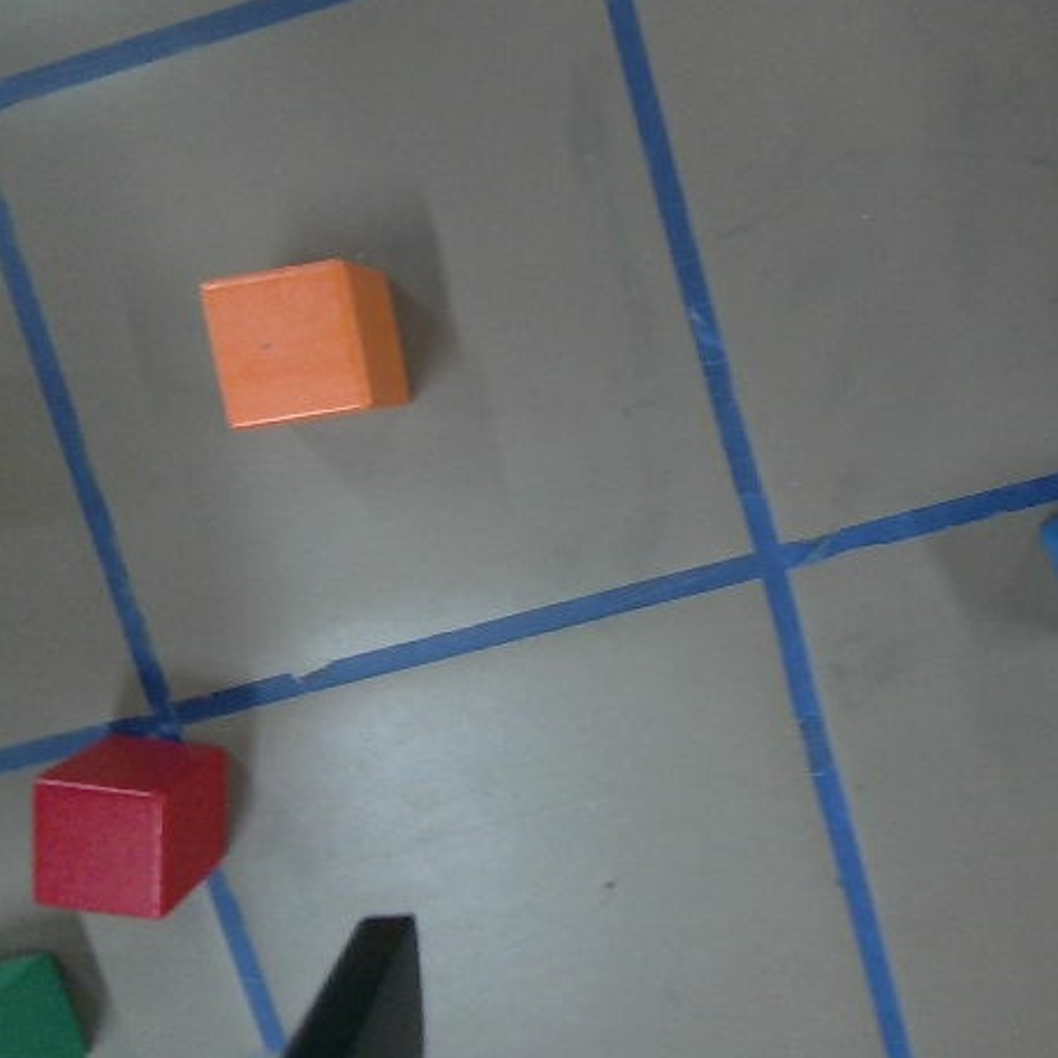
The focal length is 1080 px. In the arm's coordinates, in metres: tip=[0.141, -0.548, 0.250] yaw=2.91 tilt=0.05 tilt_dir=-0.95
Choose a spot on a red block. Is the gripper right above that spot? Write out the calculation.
Red block: pixel (133, 811)
Spot straight below the gripper: (720, 645)
Error right in the picture ≈ -0.208 m
Error up in the picture ≈ -0.047 m
Picture right, in the arm's axes = (cos(yaw), sin(yaw)) = (cos(2.91), sin(2.91)) = (-0.973, 0.230)
Picture up, in the arm's axes = (-sin(yaw), cos(yaw)) = (-0.230, -0.973)
Move = error right × picture right + error up × picture up = -0.208 × (-0.973, 0.230) + (-0.047) × (-0.230, -0.973) = (0.213, -0.002) m
Goal = tip + move = (0.141, -0.548) + (0.213, -0.002) = (0.354, -0.550) m
Length of the move = √(0.213² + (-0.002)²) = 0.213 m
Lined up (within 0.02 m)? 0.213 ≥ 0.02, so no
